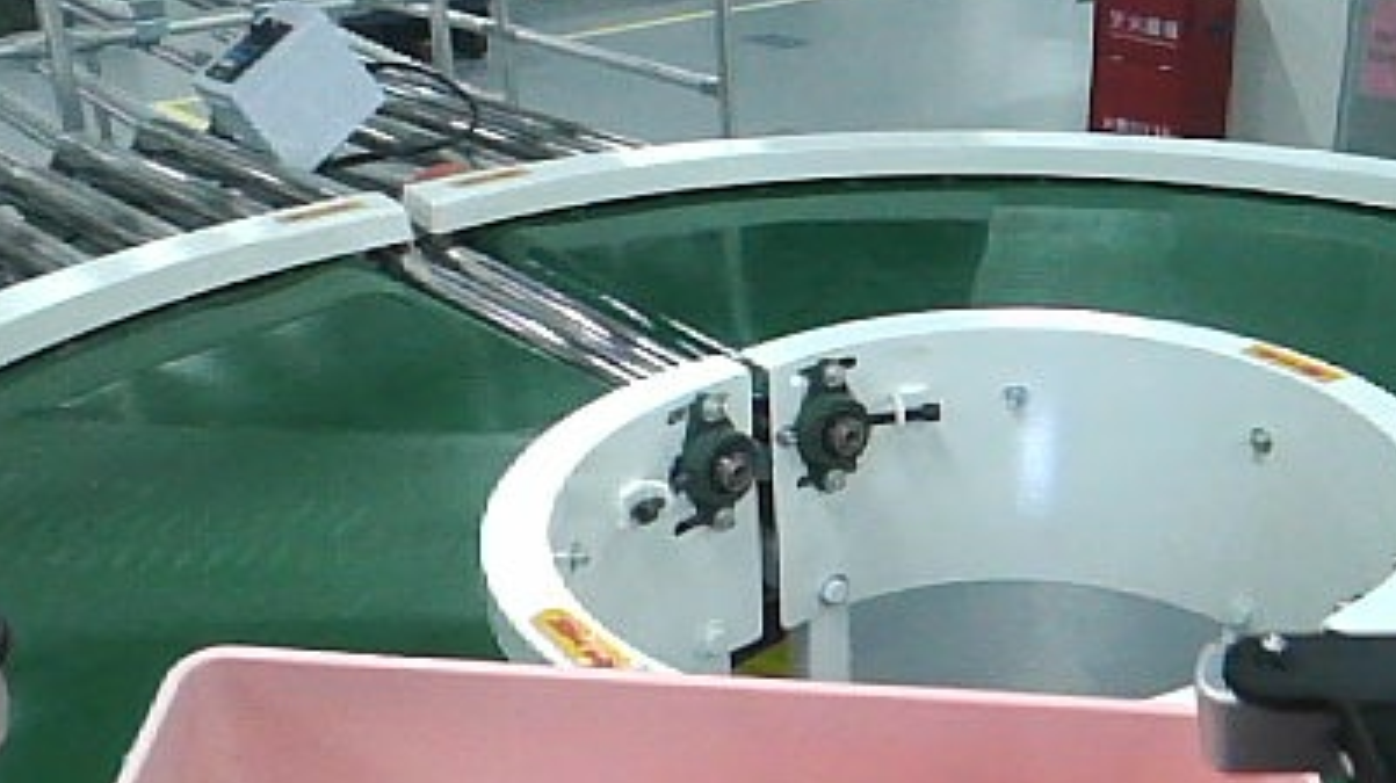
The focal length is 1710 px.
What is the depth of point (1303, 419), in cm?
124.2
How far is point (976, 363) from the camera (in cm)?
135.0
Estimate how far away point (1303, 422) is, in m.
1.243
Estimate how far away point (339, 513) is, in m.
1.139
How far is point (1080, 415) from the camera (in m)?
1.360
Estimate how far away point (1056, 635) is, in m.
2.583
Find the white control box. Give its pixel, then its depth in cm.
(280, 74), 199.5 cm
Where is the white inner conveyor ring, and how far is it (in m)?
(1035, 495), 1.408 m
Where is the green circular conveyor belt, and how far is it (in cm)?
(322, 468), 119.4 cm
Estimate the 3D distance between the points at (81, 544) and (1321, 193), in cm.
119.8
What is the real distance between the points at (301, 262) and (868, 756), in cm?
123.6
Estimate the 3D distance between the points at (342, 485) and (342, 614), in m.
0.187
